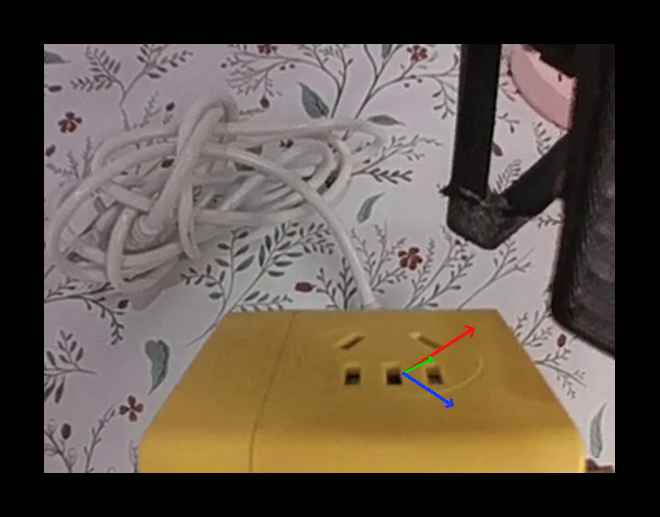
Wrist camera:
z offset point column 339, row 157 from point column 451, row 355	24.8 centimetres
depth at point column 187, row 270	30.7 centimetres
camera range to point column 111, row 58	36.8 centimetres
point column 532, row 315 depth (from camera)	31.1 centimetres
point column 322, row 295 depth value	30.7 centimetres
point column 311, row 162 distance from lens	33.7 centimetres
